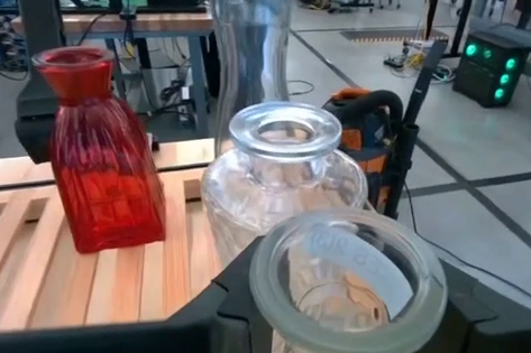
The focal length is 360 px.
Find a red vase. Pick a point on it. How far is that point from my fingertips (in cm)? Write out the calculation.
Where the fingertips would meet: at (330, 261), depth ≈ 10.9 cm
Red vase: at (101, 158), depth ≈ 19.6 cm
Ahead = object depth - fingertip depth = 19.6 - 10.9 = 8.7 cm
Right of the fingertips ≈ -11.6 cm
Down from the fingertips ≈ -4.1 cm
Distance = sqrt(ahead^2 + right^2 + down^2) = sqrt(8.7^2 + (-11.6)^2 + (-4.1)^2) = 15.1 cm
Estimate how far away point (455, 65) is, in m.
3.577
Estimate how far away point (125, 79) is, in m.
2.762
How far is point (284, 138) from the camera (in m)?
0.145
